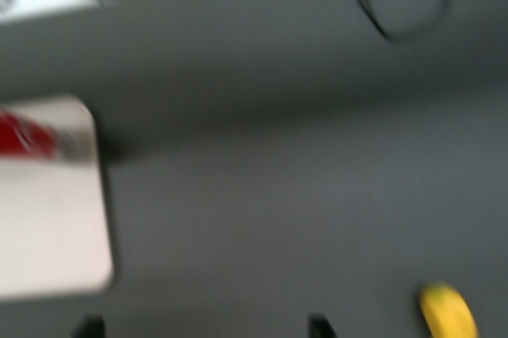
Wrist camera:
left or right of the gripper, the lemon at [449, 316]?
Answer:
right
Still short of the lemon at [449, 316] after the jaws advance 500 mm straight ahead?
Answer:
no
